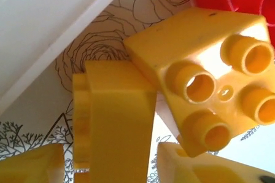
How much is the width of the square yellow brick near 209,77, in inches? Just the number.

1.1

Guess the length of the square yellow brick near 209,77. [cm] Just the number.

4.7

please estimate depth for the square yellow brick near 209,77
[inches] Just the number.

2.3

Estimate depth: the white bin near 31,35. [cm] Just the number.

5.3

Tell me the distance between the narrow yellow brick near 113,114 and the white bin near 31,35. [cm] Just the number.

3.2

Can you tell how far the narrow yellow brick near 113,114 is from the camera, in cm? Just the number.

6.8

